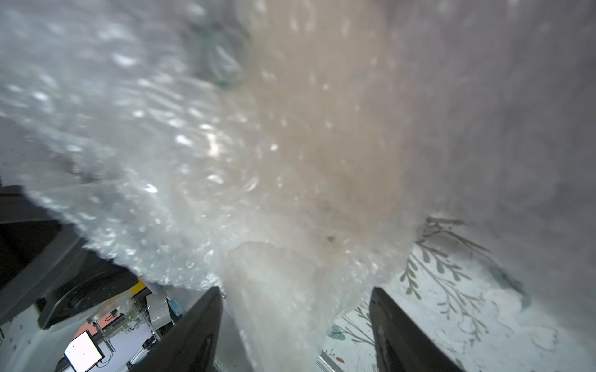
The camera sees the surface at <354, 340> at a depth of 0.172m.
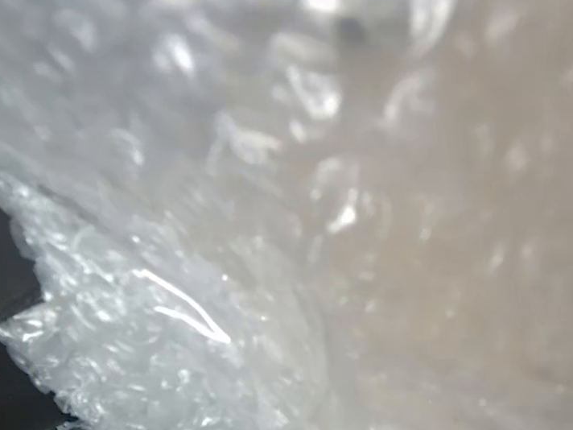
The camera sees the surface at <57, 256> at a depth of 0.120m.
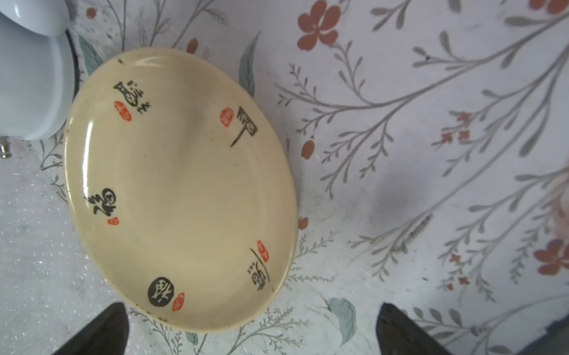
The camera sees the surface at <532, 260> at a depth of 0.118m.
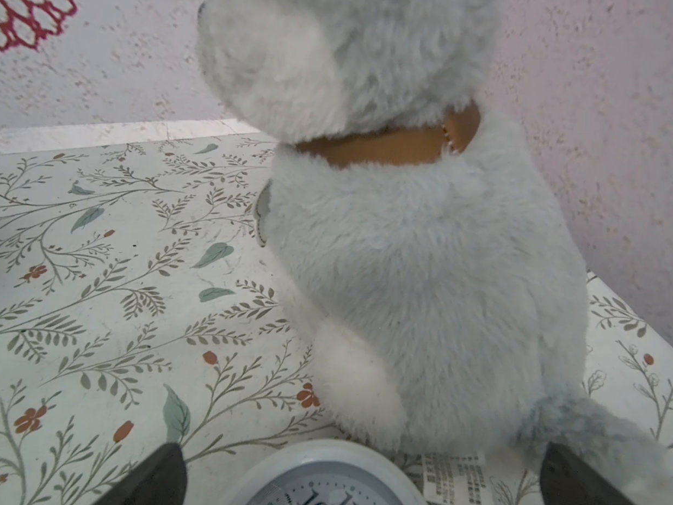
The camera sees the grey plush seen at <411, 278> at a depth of 0.126m.
